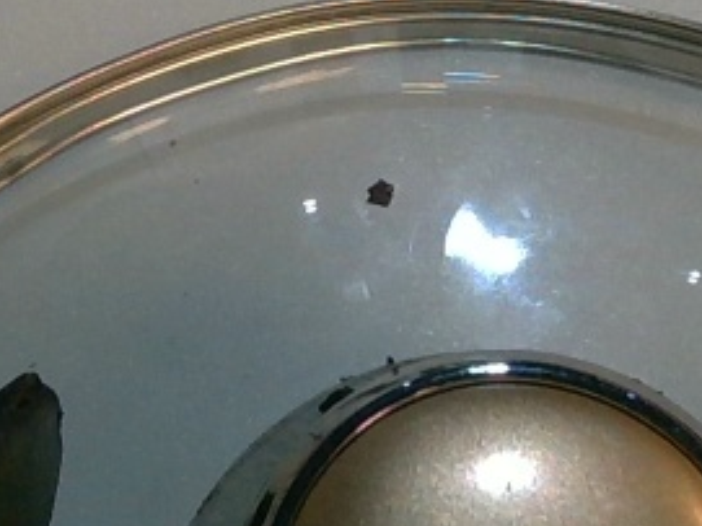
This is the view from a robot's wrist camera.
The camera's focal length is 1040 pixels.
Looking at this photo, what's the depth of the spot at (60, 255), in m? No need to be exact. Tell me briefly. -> About 0.17 m.
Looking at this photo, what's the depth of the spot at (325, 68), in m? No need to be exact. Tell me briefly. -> About 0.19 m.
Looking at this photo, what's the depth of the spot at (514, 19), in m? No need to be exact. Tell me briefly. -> About 0.19 m.
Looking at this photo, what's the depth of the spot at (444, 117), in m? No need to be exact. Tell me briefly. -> About 0.19 m.
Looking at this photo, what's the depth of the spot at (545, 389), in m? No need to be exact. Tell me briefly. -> About 0.09 m.
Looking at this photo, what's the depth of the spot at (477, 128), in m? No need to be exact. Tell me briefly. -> About 0.18 m.
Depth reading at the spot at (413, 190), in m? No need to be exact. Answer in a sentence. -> The depth is 0.18 m.
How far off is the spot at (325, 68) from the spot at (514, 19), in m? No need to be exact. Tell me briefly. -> roughly 0.04 m
